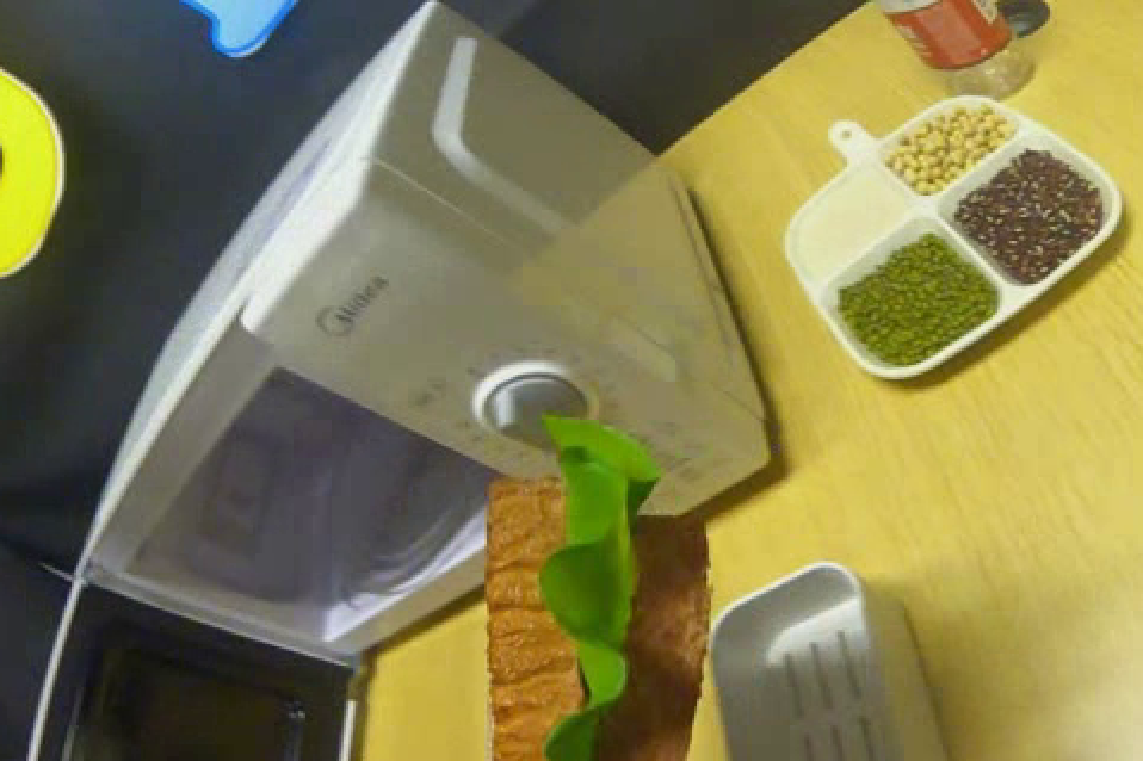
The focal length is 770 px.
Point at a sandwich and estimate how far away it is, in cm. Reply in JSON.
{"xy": [597, 566], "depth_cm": 11.1}
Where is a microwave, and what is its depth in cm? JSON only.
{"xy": [459, 287], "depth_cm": 26.1}
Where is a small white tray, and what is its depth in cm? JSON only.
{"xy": [862, 220], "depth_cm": 36.6}
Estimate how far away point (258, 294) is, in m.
0.259
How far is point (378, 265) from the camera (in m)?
0.250
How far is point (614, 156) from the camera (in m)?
0.437
